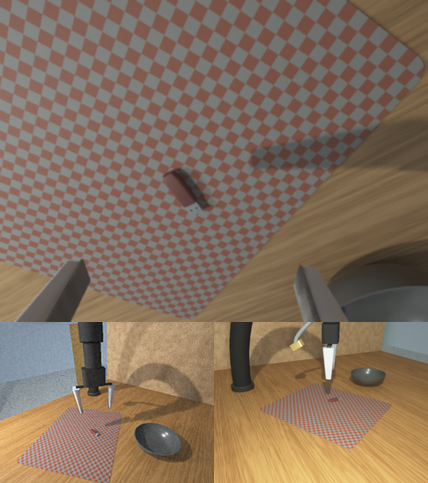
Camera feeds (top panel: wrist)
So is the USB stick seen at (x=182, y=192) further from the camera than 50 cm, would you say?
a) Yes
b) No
b
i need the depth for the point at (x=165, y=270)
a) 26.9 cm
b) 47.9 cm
a
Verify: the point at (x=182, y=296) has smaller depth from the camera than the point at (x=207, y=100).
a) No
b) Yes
a
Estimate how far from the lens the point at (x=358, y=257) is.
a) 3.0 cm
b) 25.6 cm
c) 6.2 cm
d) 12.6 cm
b
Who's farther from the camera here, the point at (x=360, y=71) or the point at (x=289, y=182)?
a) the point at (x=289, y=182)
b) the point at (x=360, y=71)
a
